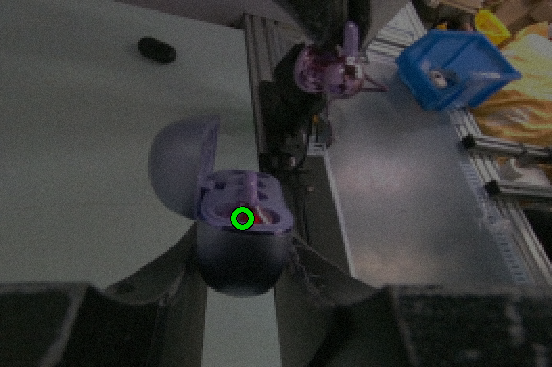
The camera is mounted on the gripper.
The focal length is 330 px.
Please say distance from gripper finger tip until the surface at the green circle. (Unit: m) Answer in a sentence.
Right now, the surface at the green circle is 0.06 m from the gripper tips.
